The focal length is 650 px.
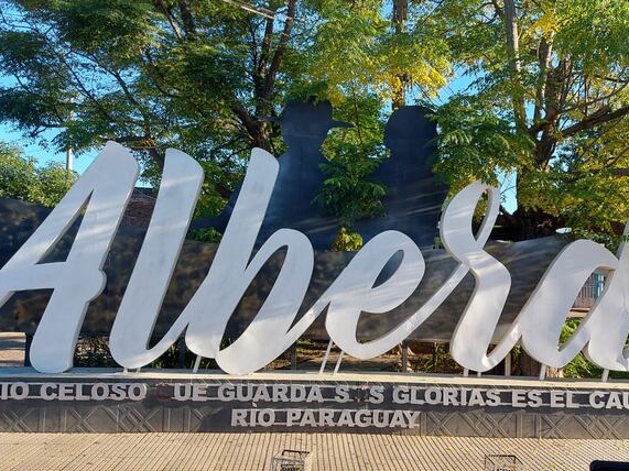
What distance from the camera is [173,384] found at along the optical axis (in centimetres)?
912

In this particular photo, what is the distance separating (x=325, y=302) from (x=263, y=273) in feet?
3.87

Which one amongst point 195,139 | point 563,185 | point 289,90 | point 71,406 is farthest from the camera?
point 195,139

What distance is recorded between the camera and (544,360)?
30.7 ft

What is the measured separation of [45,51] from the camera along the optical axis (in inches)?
610

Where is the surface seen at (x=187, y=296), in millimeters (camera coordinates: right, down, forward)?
(-1890, 913, 9754)

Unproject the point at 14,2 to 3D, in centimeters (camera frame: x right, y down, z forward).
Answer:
(-738, -574, 1619)

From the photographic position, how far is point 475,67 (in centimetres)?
1408

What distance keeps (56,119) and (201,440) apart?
34.2 ft

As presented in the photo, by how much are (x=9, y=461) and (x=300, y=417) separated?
3.67 meters

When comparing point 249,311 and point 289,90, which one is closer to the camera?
point 249,311

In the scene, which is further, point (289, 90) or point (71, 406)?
point (289, 90)

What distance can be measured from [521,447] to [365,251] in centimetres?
341

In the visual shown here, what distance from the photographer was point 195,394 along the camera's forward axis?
9.11 metres

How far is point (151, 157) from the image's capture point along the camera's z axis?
17566 millimetres

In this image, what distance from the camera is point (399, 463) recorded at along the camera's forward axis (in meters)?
7.90

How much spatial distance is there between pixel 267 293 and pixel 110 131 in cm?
749

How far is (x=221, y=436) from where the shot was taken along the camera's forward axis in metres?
8.99

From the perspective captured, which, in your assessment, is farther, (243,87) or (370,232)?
(243,87)

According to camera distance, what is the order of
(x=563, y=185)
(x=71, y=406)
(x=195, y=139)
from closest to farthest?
(x=71, y=406)
(x=563, y=185)
(x=195, y=139)

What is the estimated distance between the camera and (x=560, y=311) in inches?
370

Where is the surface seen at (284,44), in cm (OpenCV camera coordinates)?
(-68, -441, 1503)

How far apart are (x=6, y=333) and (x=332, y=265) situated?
2023cm
